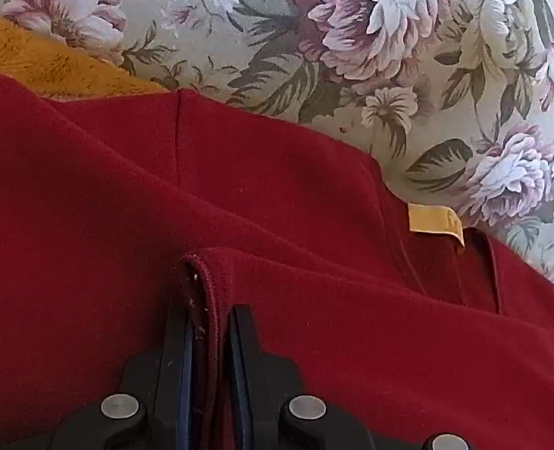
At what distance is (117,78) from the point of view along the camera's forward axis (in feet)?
0.62

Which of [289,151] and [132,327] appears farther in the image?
[289,151]

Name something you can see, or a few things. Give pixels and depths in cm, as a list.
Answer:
- tan neck label [434,226]: 25.1 cm
- dark red garment [73,214]: 12.0 cm

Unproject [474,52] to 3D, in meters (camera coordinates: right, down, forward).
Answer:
(0.114, -0.094, 0.234)

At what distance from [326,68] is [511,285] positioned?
17.4cm

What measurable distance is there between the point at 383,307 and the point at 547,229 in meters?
0.24

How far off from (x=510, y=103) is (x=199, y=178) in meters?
0.20

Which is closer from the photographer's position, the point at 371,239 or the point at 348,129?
the point at 371,239

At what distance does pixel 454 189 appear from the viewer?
0.28m

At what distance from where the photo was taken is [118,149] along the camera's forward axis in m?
0.15

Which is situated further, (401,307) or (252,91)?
(252,91)

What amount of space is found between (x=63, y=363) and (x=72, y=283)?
2.1cm

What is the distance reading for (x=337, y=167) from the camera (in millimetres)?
214

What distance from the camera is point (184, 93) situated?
185mm

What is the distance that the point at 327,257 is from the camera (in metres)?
0.18

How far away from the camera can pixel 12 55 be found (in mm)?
157

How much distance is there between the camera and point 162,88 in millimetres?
204

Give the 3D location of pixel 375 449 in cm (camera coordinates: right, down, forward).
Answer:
(1.9, 4.1, 7.7)
